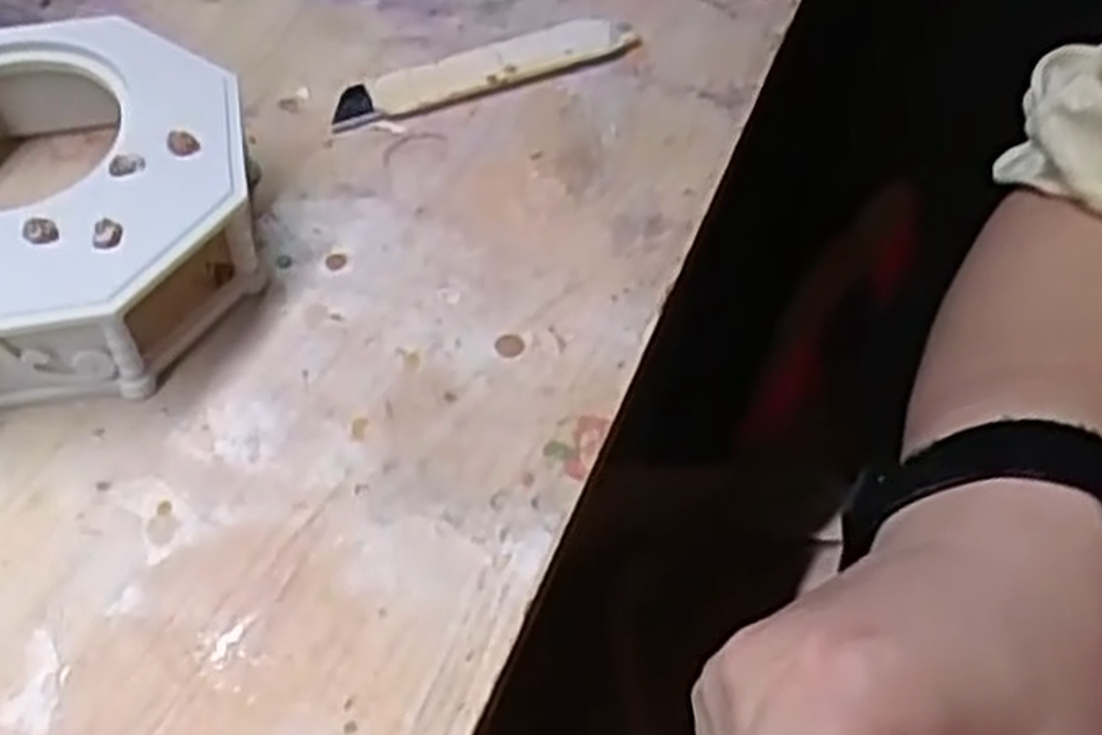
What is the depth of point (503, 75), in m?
0.366
